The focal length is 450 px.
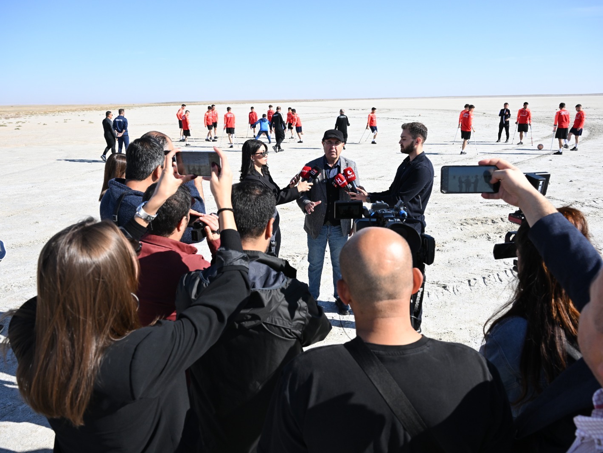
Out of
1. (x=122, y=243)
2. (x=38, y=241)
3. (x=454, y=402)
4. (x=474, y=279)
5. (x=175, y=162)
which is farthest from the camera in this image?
(x=38, y=241)

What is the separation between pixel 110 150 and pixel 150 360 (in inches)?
708

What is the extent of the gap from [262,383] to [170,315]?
657 millimetres

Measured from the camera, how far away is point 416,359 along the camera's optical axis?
146 centimetres

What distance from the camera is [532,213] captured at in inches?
67.8

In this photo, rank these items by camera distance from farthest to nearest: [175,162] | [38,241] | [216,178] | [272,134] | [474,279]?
[272,134] > [38,241] > [474,279] > [175,162] > [216,178]

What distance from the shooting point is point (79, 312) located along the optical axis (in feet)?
5.20

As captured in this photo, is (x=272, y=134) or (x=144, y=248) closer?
(x=144, y=248)

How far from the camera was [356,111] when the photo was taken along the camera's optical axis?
54754 millimetres

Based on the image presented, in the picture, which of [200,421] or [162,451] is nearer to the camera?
[162,451]

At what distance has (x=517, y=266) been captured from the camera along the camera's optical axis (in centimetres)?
222

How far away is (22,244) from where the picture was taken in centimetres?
773

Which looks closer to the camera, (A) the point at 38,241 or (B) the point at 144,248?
(B) the point at 144,248

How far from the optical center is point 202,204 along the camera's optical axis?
372cm

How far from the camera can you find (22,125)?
40.3 m

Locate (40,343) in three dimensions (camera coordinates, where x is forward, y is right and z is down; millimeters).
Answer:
(1603, -912, 409)

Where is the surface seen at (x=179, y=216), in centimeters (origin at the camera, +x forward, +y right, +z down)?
(263, -70, -6)

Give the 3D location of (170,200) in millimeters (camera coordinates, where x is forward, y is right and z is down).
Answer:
(2607, -747, -147)

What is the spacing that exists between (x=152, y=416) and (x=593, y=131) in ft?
89.8

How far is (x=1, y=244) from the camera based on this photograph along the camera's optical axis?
6.90m

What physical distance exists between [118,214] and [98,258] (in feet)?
6.35

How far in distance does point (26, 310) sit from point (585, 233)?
8.14ft

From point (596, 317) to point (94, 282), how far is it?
5.00 ft
